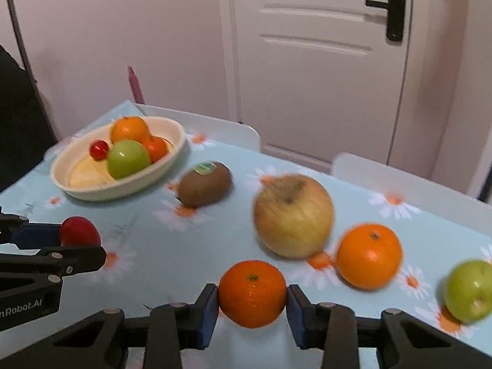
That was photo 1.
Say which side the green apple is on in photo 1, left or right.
right
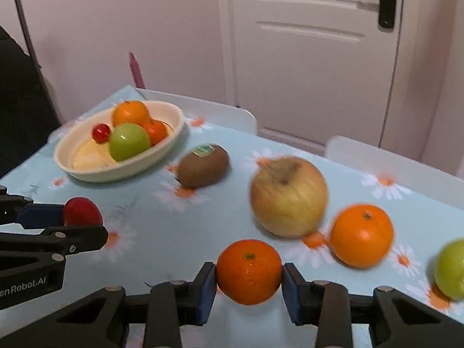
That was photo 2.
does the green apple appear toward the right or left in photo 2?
right
